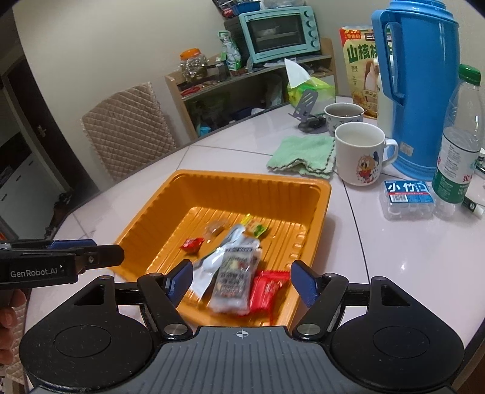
(1) What's the minimum gripper opening that fits around the grey packet at (233, 279), in mm? Format: JSON
Solution: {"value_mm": 41}
(2) How much is the distance from the red candy at (192, 244) to the white pouch at (212, 261), in mm? Format: JSON
Solution: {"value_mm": 54}
(3) Which is at less depth: the white pouch or the grey packet at (233, 279)? Format: JSON
Solution: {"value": "grey packet"}
